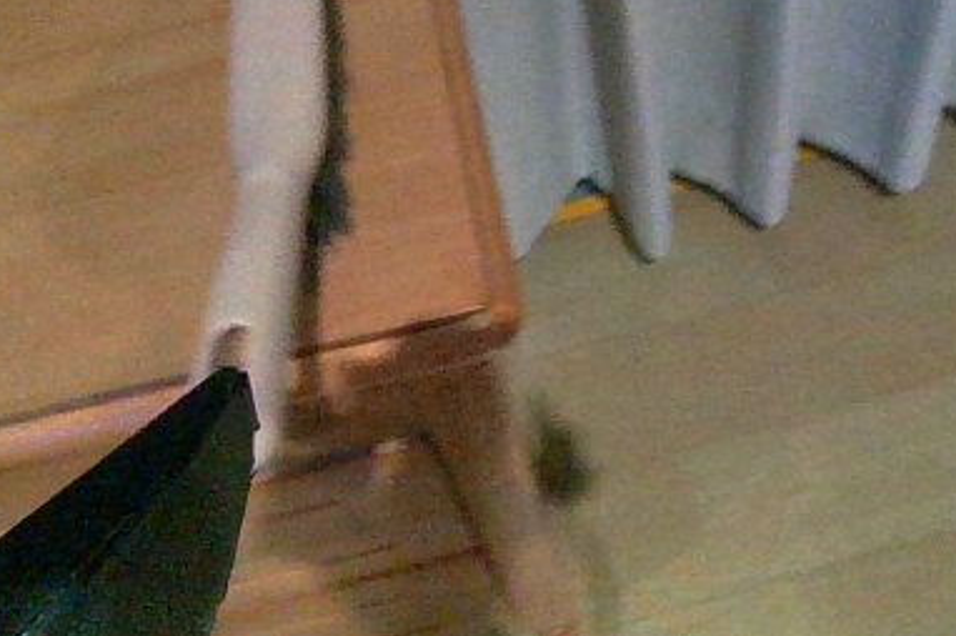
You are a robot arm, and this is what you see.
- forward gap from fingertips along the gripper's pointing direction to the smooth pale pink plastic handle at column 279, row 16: 32.0 cm
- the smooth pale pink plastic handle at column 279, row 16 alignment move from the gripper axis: 13.1 cm left; 7.8 cm down
